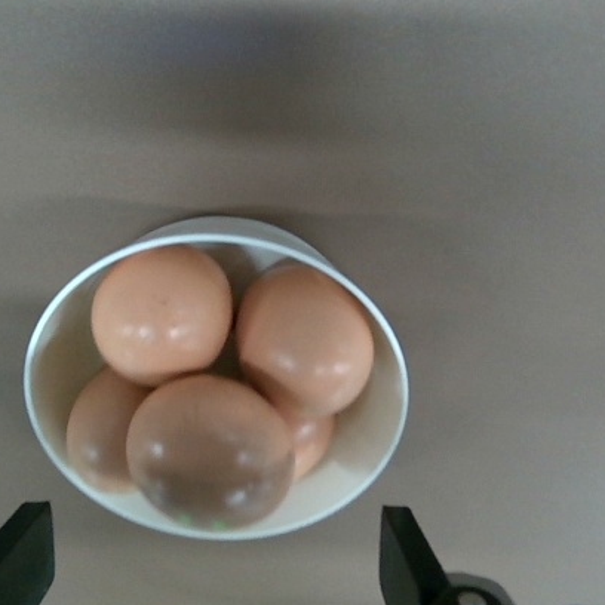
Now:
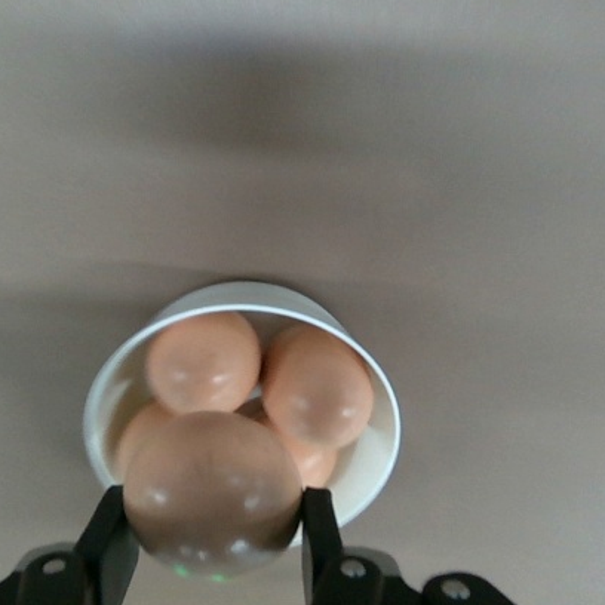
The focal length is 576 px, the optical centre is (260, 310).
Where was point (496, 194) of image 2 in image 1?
[522, 97]
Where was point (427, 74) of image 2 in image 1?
out of view
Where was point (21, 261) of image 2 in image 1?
out of view
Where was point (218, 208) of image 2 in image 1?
[178, 123]
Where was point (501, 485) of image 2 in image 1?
[525, 455]
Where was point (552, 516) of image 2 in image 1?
[582, 489]
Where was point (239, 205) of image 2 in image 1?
[203, 118]
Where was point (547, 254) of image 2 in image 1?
[584, 173]
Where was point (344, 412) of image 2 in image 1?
[339, 370]
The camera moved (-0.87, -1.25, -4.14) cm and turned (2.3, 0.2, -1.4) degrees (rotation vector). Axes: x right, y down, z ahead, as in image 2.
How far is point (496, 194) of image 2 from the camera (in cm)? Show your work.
Same point in image 1: (522, 97)
Lens distortion: small
Without the rotation = (522, 97) rotated by (-2.3, -0.2, 1.4) degrees = (521, 130)
Parallax in y = 130 − 194 = -64 px
Pixels from centre = 130 − 310 = -180 px
Depth = (focal length × move down − pixels from centre × move ahead) / parallax = (576 × (-1.25) − (-180) × (-4.14)) / (-64) = (-720 − 745.2) / (-64) = -1465.2 / (-64) = 22.9 cm
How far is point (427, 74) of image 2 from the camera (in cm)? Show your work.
Same point in image 1: out of view, so can't triangulate
Depth by eye ≈ 20.2 cm
